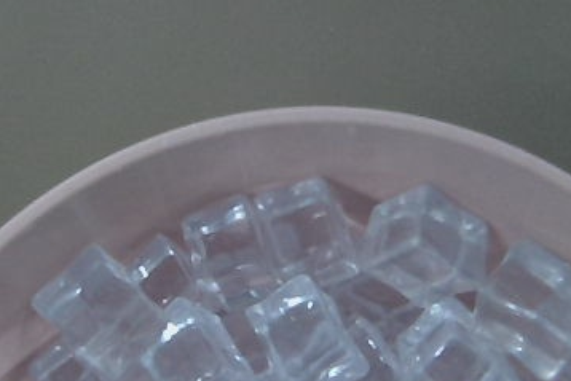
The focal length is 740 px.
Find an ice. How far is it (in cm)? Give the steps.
Position in the image: (538, 303)
Opposite edges: (506, 349), (567, 263)
Size in the image = √((567 − 506)² + (349 − 263)²) = 105 px
Physical size ≈ 2.6 cm
Distance from the camera = focal length × physical size / size in the image = 740 × 2.6 / 105 = 18.3 cm
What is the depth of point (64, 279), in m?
0.19
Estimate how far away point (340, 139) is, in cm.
17.0
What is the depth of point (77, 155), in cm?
25.6
